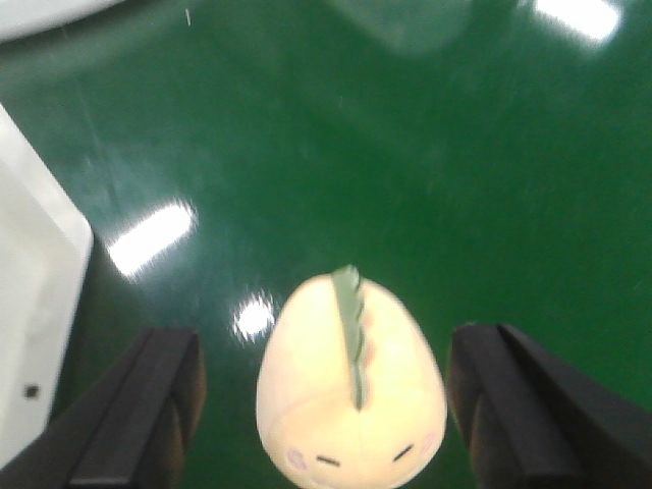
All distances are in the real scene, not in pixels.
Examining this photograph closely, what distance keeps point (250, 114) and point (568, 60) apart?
254mm

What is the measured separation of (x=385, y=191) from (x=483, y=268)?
3.10 inches

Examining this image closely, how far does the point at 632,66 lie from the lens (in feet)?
1.314

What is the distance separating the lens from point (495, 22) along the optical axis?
421mm

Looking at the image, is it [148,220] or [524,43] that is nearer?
[148,220]

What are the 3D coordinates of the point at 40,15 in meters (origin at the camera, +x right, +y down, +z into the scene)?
(-0.215, -0.159, 0.379)

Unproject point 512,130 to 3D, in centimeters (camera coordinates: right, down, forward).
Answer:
(13.2, -6.9, 36.1)

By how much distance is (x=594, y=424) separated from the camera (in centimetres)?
6.9

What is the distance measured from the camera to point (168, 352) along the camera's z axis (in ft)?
0.315

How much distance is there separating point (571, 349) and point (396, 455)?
0.511ft

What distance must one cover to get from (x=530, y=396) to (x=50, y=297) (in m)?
0.241

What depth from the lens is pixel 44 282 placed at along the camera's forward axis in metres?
0.254

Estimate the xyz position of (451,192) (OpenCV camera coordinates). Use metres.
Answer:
(0.082, -0.024, 0.333)

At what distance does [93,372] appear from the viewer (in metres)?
0.257

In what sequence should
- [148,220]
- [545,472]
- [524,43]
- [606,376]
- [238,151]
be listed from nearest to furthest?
[545,472], [606,376], [148,220], [238,151], [524,43]

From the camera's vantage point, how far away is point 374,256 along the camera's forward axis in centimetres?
30.7

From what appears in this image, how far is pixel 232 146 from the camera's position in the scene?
347 millimetres

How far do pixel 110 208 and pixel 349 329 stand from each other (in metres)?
0.196

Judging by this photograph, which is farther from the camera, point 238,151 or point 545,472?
point 238,151

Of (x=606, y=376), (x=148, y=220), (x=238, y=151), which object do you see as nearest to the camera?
(x=606, y=376)

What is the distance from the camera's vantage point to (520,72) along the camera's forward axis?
1.281 feet

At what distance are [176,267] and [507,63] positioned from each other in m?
0.292
